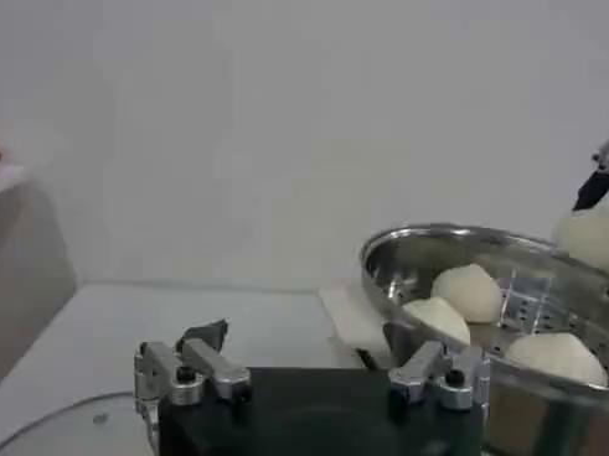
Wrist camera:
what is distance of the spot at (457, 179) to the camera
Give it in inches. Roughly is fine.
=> It's roughly 28 in from the lens.
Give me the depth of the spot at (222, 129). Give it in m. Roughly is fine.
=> 0.65 m, roughly.
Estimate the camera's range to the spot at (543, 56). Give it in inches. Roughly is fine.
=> Roughly 25 in.
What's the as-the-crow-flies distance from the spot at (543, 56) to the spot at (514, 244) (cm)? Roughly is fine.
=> I get 34 cm.
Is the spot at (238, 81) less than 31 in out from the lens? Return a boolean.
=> True
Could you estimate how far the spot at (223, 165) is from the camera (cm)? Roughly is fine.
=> Somewhere near 67 cm.
